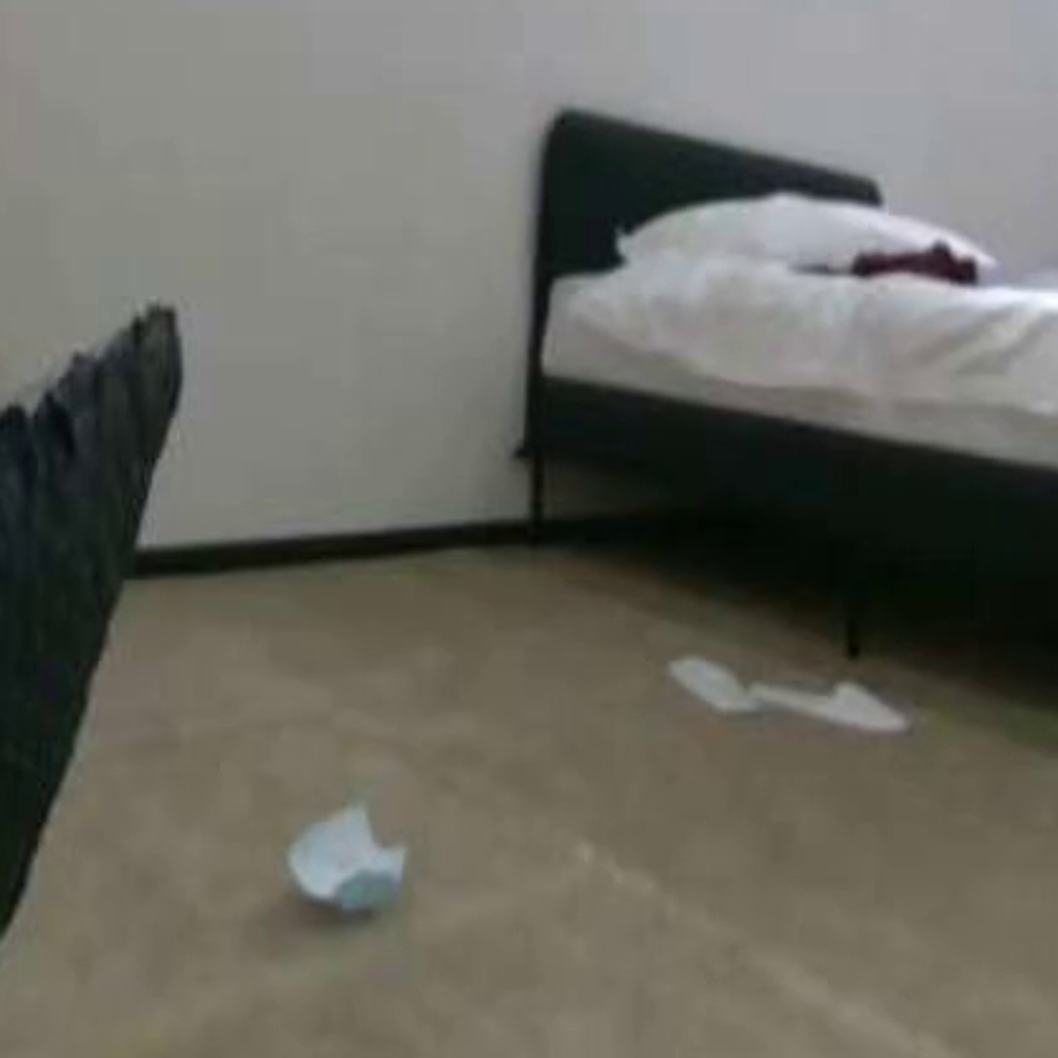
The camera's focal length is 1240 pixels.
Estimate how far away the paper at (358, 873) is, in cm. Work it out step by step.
True size ≈ 10.3 cm
Edges: (312, 827), (387, 902)
Apparent size = √((387 - 312)² + (902 - 827)²) = 106 px
Depth = focal length × true size / apparent size = 1240 × 10.3 / 106 = 120.5 cm
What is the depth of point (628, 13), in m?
3.22
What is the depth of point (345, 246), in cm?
268.2
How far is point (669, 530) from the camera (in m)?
3.35
